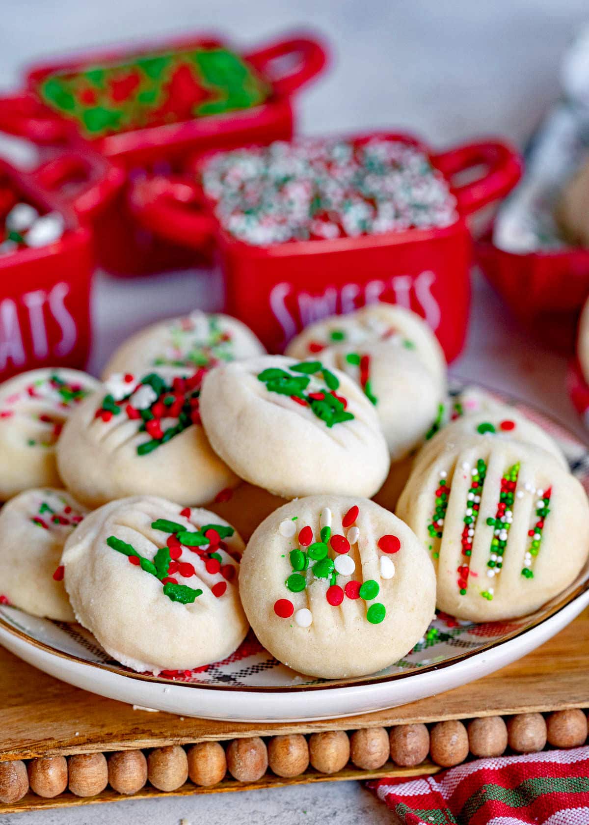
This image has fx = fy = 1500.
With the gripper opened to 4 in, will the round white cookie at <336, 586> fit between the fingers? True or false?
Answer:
true
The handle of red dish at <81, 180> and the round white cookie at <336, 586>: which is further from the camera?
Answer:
the handle of red dish
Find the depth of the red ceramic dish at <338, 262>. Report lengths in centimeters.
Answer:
The red ceramic dish at <338, 262> sits about 44.7 cm away.
